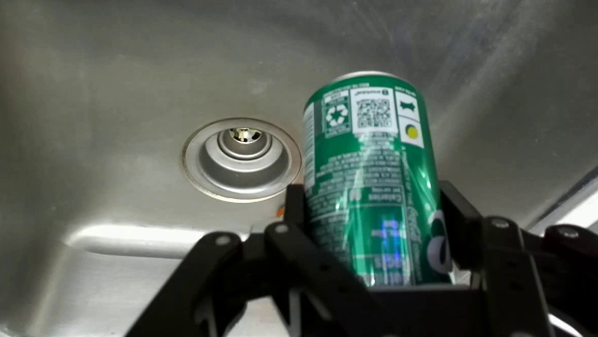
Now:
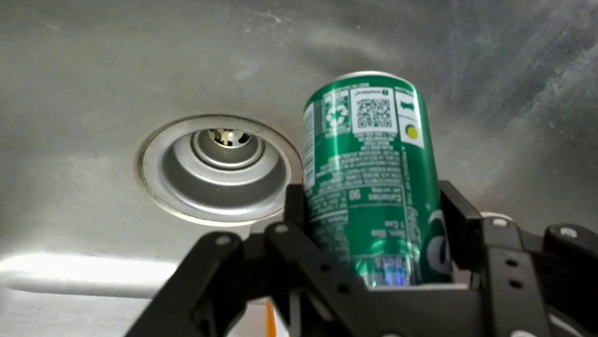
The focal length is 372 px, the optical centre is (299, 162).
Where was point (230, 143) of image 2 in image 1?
[245, 140]
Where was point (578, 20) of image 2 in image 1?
[476, 49]
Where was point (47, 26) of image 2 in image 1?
[132, 65]
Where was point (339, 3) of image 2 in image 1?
[319, 44]
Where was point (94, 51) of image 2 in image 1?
[160, 80]
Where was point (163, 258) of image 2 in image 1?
[198, 229]
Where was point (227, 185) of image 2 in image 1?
[244, 171]
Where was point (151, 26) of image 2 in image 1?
[197, 63]
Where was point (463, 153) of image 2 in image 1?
hidden
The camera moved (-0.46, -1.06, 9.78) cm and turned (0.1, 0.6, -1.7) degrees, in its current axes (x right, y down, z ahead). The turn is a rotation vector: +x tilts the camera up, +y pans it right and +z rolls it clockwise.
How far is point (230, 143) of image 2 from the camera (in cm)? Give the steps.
In image 1: (245, 140)
Lens distortion: small
Corrected for the turn = (245, 140) rotated by (-0.1, -0.6, 1.7) degrees = (242, 139)
Parallax in x = 242 - 230 = 12 px
Pixels from centre = 242 - 299 = -57 px
Depth = (focal length * move right - pixels from centre * move ahead) / parallax = (372 * (-0.46) - (-57) * 9.78) / 12 = (-171.12 - (-557.46)) / 12 = 386.34 / 12 = 32.2 cm
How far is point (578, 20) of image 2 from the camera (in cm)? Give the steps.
In image 1: (476, 49)
Lens distortion: small
Corrected for the turn = (476, 49) rotated by (-0.1, -0.6, 1.7) degrees = (474, 55)
Parallax in x = 474 - 578 = -104 px
Pixels from centre = 474 - 299 = 175 px
Depth = (focal length * move right - pixels from centre * move ahead) / parallax = (372 * (-0.46) - 175 * 9.78) / (-104) = (-171.12 - 1711.5) / (-104) = -1882.62 / (-104) = 18.1 cm
